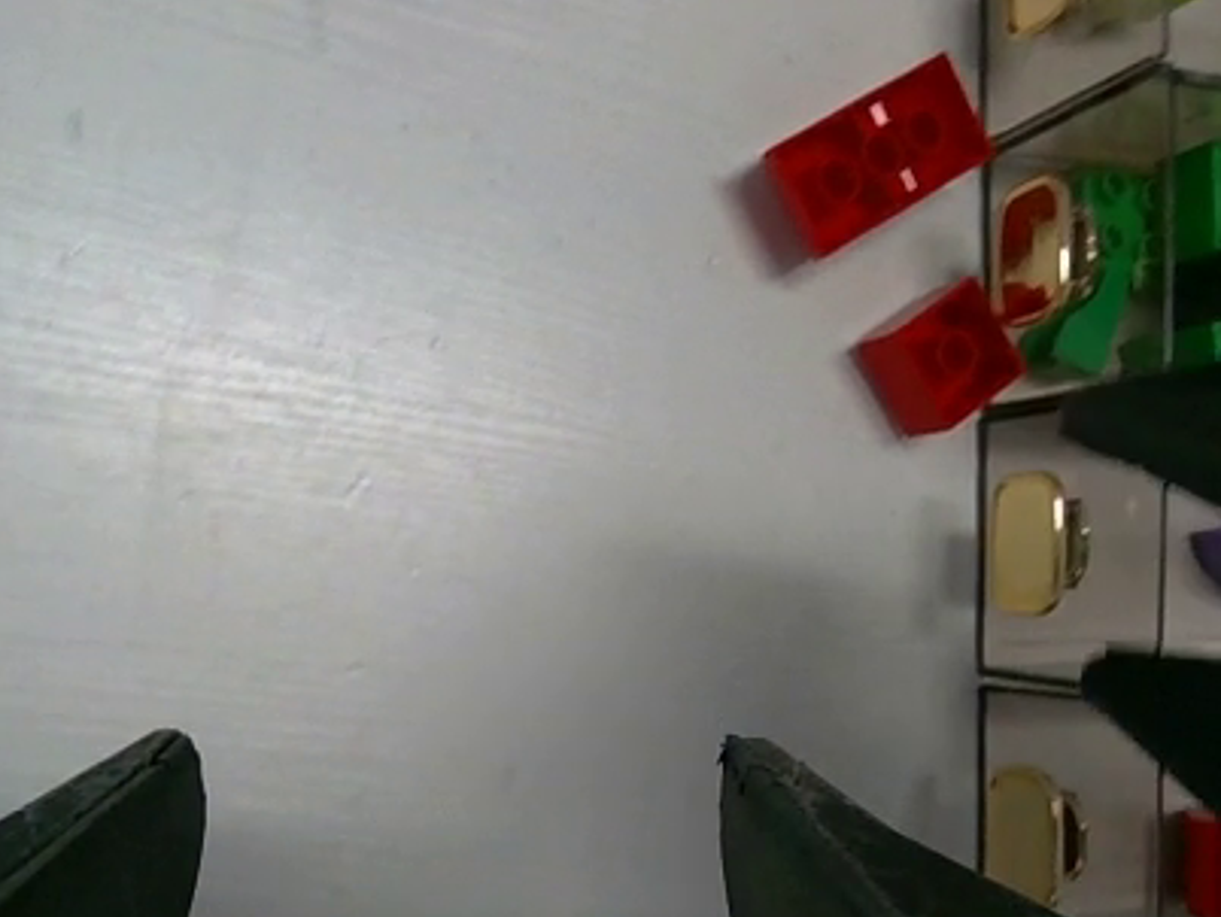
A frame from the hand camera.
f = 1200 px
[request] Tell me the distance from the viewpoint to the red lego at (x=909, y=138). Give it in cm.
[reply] Roughly 32.4 cm from the viewpoint.
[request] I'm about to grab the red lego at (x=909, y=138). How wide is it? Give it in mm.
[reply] roughly 31 mm
